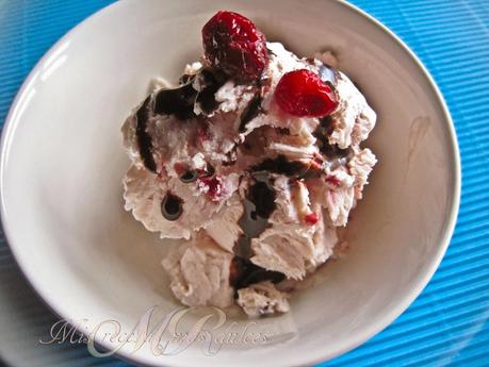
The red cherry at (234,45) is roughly 18 mm across.
